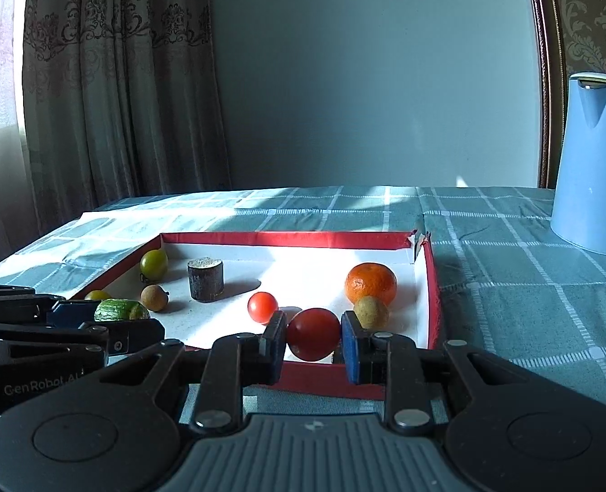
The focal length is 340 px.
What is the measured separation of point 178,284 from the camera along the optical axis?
0.349 meters

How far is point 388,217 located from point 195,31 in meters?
1.258

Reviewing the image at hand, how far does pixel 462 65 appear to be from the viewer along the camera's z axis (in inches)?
33.31

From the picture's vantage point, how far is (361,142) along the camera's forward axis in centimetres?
111.8

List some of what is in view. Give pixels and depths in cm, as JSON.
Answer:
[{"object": "small red tomato", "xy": [262, 307], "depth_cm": 27.0}, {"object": "checked tablecloth", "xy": [543, 299], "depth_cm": 24.6}, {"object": "small potato", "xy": [371, 312], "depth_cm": 23.9}, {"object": "dark red tomato", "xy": [313, 334], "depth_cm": 13.2}, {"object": "blue kettle", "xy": [600, 165], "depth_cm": 28.5}, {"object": "red-rimmed white tray", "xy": [432, 281], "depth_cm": 25.3}]

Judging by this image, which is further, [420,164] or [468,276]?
[420,164]

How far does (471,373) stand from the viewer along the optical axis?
6.9 centimetres

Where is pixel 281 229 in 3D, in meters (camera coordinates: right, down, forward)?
(-0.030, -0.024, 0.475)

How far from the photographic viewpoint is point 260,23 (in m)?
1.107

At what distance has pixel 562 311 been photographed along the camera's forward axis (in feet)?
0.748

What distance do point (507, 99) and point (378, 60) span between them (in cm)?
43.4

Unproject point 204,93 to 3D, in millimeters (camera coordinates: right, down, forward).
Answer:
(-418, -638, 1286)

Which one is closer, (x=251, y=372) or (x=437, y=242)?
(x=251, y=372)

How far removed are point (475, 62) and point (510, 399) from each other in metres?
1.075

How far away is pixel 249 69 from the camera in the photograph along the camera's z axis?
3.951 ft

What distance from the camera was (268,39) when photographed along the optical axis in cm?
112.0

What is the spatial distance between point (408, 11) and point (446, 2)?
130 mm
